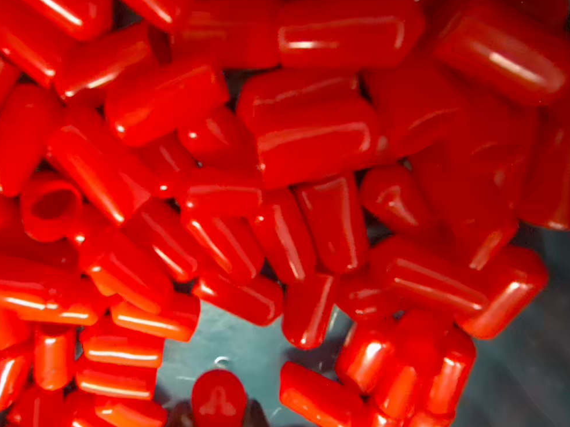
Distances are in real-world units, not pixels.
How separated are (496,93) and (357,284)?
4.7 centimetres

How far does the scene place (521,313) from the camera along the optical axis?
11.1 cm

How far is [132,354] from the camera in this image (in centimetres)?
10.2

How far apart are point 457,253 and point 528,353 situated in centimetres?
3.8

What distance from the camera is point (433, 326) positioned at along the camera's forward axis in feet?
0.338

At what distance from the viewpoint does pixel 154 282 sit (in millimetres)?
89

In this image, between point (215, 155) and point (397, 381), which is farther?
point (397, 381)

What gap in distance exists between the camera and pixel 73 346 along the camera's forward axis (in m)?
0.102

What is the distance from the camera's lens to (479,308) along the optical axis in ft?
0.304

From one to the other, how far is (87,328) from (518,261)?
0.353 ft

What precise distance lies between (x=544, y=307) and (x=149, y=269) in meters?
0.093

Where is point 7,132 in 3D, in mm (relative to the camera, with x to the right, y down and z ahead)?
(-58, -16, 72)

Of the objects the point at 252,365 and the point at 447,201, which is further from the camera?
the point at 252,365

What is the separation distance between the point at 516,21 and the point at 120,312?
9.8 cm

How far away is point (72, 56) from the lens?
2.70 inches

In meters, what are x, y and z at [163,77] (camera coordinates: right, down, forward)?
(-0.022, -0.023, 0.068)

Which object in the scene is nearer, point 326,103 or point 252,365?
point 326,103

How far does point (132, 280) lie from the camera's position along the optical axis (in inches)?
3.35

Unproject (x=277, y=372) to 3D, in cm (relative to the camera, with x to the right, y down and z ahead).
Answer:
(-0.3, 4.5, 12.2)

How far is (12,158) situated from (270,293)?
67 millimetres

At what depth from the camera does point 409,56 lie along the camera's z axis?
72 mm
